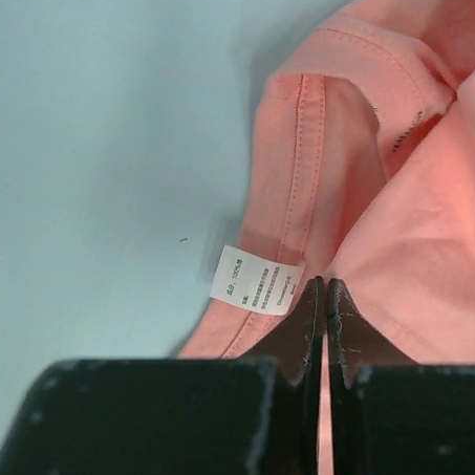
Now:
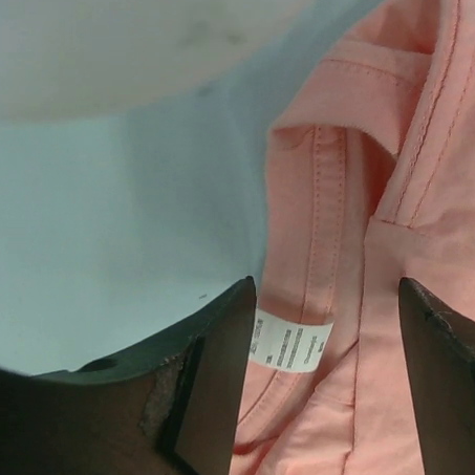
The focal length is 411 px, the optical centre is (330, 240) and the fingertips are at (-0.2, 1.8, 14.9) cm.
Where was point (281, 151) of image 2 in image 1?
[272, 101]
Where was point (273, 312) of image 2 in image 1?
[252, 251]
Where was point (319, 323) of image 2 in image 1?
[293, 263]
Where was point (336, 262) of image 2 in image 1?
[312, 205]
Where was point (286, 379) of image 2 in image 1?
[258, 323]
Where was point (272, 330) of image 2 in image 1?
[249, 270]
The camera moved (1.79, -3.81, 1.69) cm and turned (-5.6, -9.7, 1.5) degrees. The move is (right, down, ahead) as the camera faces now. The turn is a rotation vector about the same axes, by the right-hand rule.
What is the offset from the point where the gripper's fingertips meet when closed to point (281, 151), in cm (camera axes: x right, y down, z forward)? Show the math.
Match in image 1: (272, 101)
Lens distortion: small
With the camera's turn undone = (272, 101) rotated by (5.6, 9.7, -1.5) degrees = (337, 57)
Parallax in y = 57 - 151 = -94 px
Pixels from centre = 57 - 240 = -183 px
Depth = (focal length * move down - pixels from centre * move ahead) / parallax = (411 * (-3.81) - (-183) * 1.69) / (-94) = (-1565.91 - (-309.27)) / (-94) = -1256.64 / (-94) = 13.4 cm
Right of the camera = (x - centre x) * depth / focal length = (281 - 330) * 13.4 / 411 = -1.6 cm
Down from the camera = (y - centre y) * depth / focal length = (151 - 240) * 13.4 / 411 = -2.9 cm
From the fingertips = (right, down, depth) - fingertips = (-1.6, -2.9, 13.4) - (-0.2, 1.8, 14.9) = (-1.4, -4.7, -1.5) cm
Would closing now pinch that exact spot? no
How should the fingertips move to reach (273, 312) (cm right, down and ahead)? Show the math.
Match in image 1: (252, 251)
Lens distortion: small
With the camera's turn undone = (252, 251) rotated by (5.6, 9.7, -1.5) degrees = (322, 212)
Parallax in y = 212 - 312 = -100 px
Pixels from centre = 212 - 240 = -28 px
Depth = (focal length * move down - pixels from centre * move ahead) / parallax = (411 * (-3.81) - (-28) * 1.69) / (-100) = (-1565.91 - (-47.32)) / (-100) = -1518.59 / (-100) = 15.2 cm
Right of the camera = (x - centre x) * depth / focal length = (273 - 330) * 15.2 / 411 = -2.1 cm
Down from the camera = (y - centre y) * depth / focal length = (312 - 240) * 15.2 / 411 = 2.7 cm
From the fingertips = (right, down, depth) - fingertips = (-2.1, 2.7, 15.2) - (-0.2, 1.8, 14.9) = (-1.9, 0.9, 0.3) cm
Would closing now pinch that exact spot? yes
